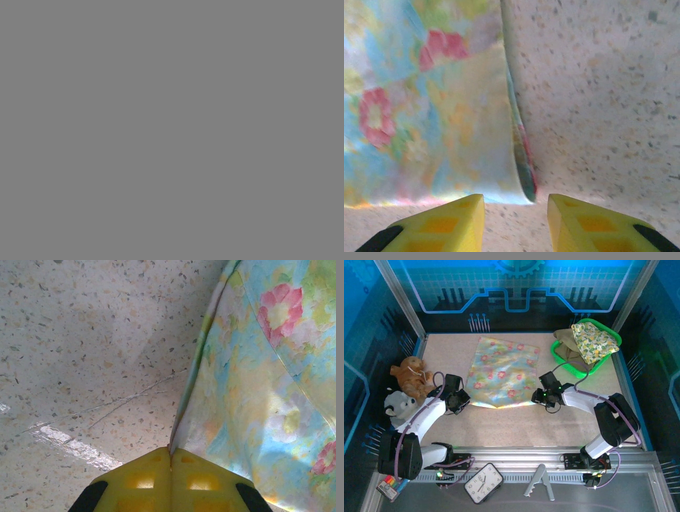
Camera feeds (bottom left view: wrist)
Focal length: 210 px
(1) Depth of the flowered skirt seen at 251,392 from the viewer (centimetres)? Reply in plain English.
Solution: Measured from the camera, the flowered skirt seen at 251,392 is 16.5 centimetres away.
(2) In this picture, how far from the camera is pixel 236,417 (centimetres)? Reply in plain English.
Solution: The camera sees pixel 236,417 at a depth of 16.5 centimetres.
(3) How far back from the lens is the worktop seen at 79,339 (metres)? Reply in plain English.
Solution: Looking through the camera, the worktop seen at 79,339 is about 0.117 metres away.
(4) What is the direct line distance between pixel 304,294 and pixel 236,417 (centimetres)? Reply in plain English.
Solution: The estimated distance from pixel 236,417 to pixel 304,294 is 11.2 centimetres.
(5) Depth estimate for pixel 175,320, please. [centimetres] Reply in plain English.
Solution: Measured from the camera, pixel 175,320 is 13.4 centimetres away.
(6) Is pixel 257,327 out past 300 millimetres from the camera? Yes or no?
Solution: no
